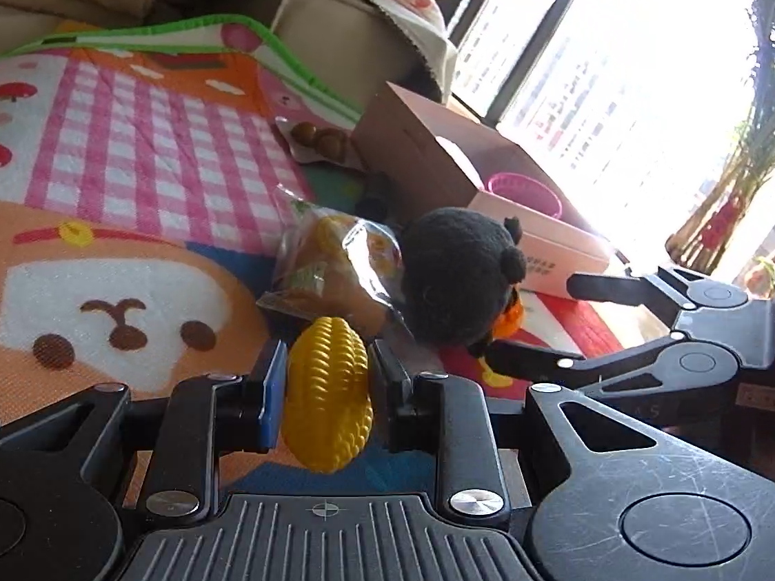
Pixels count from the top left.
Query: Does a 3 centimetres opening suffice to grasp the black plush toy across its width?
A. No
B. Yes
Result: A.
